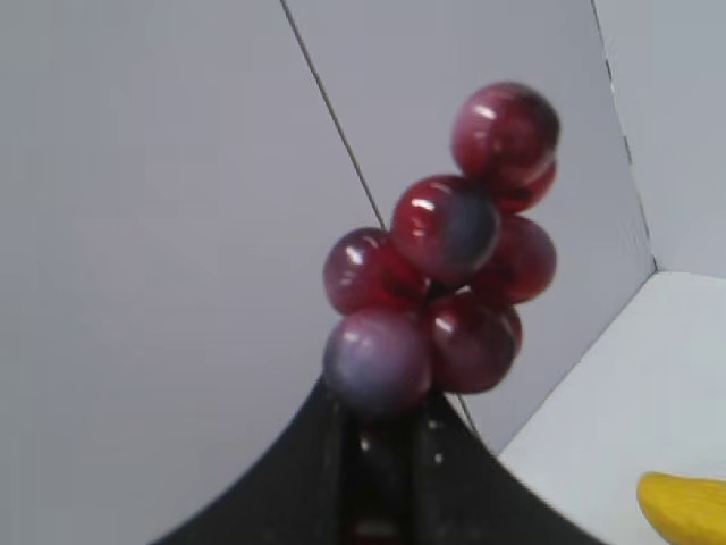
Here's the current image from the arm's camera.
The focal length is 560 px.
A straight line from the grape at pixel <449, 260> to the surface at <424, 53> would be 0.44 metres long.
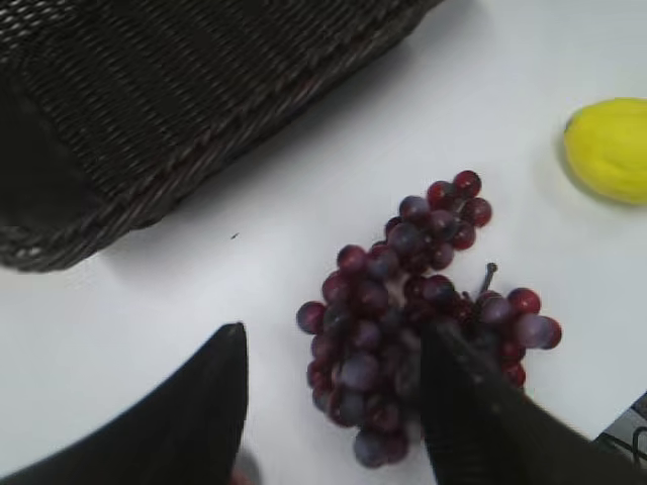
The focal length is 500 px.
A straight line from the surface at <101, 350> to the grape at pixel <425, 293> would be 0.20 metres long.
